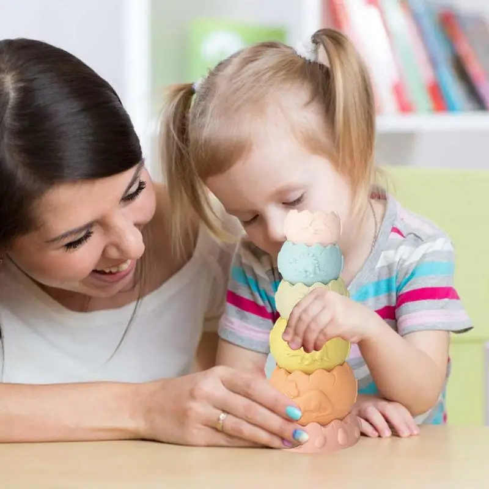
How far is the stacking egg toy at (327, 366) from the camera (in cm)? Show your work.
Endpoints: (295, 209), (320, 452)
Real span ~ 23.7 cm
Span in the image = sqrt((320 - 295)**2 + (452 - 209)**2) = 244 px
Focal length ~ 1820 px
Distance from the camera = focal length * real span / span in the image = 1820 * 23.7 / 244 = 176.8 cm
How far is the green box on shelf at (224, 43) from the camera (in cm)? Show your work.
Endpoints: (187, 73), (287, 30)
Real span ~ 20.1 cm
Span in the image = sqrt((287 - 187)**2 + (73 - 30)**2) = 109 px
Distance from the camera = focal length * real span / span in the image = 1820 * 20.1 / 109 = 335.6 cm
